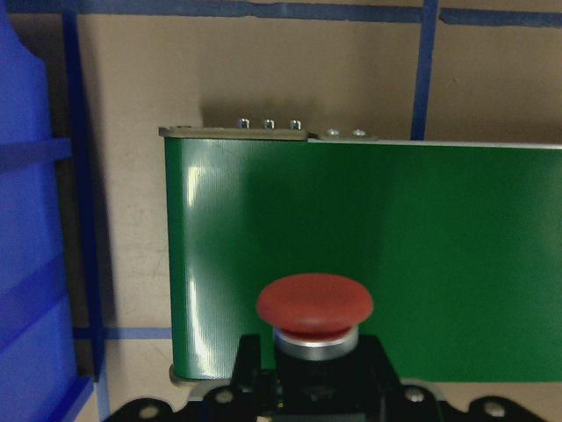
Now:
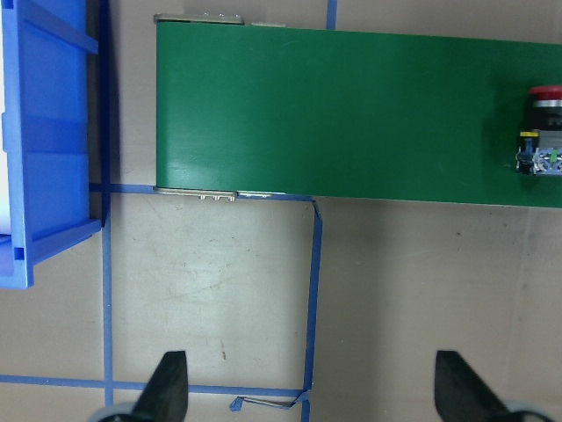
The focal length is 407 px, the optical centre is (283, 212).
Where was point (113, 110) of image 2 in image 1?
[101, 231]
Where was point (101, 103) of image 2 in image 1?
[82, 221]
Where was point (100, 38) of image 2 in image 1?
[73, 130]
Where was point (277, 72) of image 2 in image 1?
[360, 213]
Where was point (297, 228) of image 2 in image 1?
hidden
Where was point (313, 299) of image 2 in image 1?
out of view
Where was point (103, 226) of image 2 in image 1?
[97, 382]
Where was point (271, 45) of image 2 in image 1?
[353, 172]
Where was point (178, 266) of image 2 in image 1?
out of view
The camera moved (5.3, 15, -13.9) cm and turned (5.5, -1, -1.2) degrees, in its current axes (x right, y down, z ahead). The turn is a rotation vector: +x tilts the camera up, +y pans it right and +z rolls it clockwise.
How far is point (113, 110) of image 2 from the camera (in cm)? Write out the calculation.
Match in image 1: (101, 231)
Lens distortion: small
Without the rotation = (101, 231) rotated by (-5.5, 1, 1.2) degrees = (107, 266)
Disparity in y = 266 - 110 = 156 px
Pixels from centre = 266 - 212 = 54 px
Depth = (focal length * move down - pixels from centre * move ahead) / disparity = (407 * 15 - 54 * (-13.9)) / 156 = (6105 - (-750.6)) / 156 = 6855.6 / 156 = 43.9 cm
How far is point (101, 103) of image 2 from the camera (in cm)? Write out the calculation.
Match in image 1: (82, 221)
Lens distortion: small
Without the rotation = (82, 221) rotated by (-5.5, 1, 1.2) degrees = (89, 256)
Disparity in y = 256 - 103 = 153 px
Pixels from centre = 256 - 212 = 44 px
Depth = (focal length * move down - pixels from centre * move ahead) / disparity = (407 * 15 - 44 * (-13.9)) / 153 = (6105 - (-611.6)) / 153 = 6716.6 / 153 = 43.9 cm
